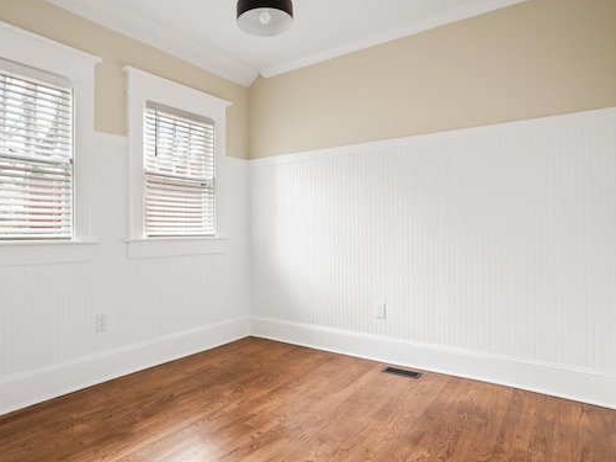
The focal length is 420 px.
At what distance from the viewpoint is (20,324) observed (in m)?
2.49

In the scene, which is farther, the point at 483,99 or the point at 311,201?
the point at 311,201

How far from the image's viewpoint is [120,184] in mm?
3117

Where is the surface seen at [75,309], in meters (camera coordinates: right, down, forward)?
(-1.62, 0.55, 2.80)

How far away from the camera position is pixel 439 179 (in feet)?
10.8

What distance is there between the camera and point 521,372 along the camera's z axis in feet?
9.81

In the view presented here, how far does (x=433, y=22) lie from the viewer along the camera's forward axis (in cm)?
335

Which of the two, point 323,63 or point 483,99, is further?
point 323,63

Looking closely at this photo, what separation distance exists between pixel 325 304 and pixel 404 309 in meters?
0.75

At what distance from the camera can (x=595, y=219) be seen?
9.08 feet

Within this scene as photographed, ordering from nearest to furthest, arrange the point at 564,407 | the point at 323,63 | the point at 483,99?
the point at 564,407
the point at 483,99
the point at 323,63

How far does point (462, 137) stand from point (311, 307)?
6.47ft

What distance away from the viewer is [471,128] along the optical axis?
3194 mm

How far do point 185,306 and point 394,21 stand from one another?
9.65ft

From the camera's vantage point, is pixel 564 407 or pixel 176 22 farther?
pixel 176 22

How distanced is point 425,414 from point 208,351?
2010mm

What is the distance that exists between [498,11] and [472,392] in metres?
2.70

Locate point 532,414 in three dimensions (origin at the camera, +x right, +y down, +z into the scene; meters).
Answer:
(1.33, 1.09, 2.57)

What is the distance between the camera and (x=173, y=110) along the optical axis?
354 cm

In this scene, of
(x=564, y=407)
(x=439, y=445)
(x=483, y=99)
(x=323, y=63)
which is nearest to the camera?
(x=439, y=445)

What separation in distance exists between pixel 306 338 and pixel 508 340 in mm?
1729

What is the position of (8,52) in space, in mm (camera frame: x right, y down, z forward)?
(-1841, -1095, 2442)

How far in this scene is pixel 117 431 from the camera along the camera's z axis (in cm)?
221
